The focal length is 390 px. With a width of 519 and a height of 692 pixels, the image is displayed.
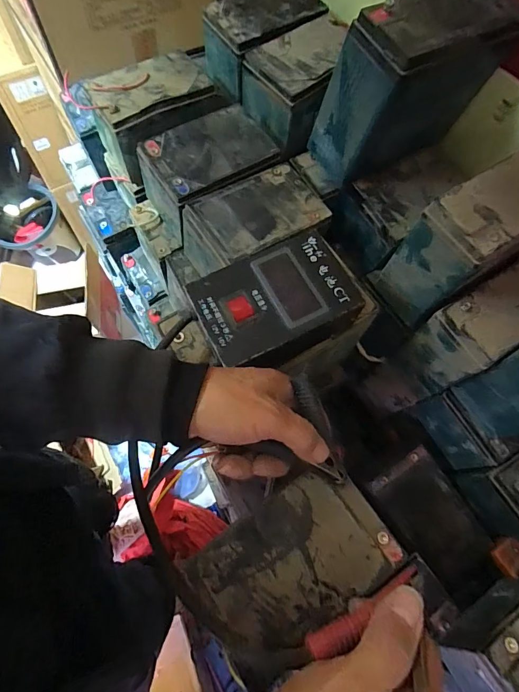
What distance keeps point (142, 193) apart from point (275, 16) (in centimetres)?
29.6

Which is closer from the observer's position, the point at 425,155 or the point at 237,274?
the point at 237,274

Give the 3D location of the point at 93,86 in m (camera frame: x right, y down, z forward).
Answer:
(-0.216, -0.339, 0.483)

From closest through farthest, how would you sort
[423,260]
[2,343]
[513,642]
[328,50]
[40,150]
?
[2,343], [513,642], [423,260], [328,50], [40,150]

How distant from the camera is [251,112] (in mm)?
483

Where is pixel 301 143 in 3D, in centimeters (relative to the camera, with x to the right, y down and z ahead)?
(5.5, -26.4, 49.3)

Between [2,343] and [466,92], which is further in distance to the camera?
[466,92]

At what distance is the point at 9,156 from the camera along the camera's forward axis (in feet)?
4.851

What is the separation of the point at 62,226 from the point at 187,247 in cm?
117.5

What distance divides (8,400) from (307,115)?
453 mm

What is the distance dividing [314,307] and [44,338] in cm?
21.9

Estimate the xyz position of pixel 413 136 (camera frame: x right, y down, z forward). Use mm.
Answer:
(190, -259, 468)

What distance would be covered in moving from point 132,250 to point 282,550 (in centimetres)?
54.0

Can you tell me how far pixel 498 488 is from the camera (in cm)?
45.8

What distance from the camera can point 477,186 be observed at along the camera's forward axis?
1.185 ft

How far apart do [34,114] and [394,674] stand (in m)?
1.311

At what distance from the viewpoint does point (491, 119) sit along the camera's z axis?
44.8cm

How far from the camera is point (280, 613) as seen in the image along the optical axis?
0.977 feet

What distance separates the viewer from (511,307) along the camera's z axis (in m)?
0.414

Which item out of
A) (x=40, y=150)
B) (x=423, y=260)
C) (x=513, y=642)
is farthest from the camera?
(x=40, y=150)

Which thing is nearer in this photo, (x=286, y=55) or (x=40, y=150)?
(x=286, y=55)

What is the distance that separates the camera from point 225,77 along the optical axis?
551 millimetres

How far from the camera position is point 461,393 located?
18.56 inches
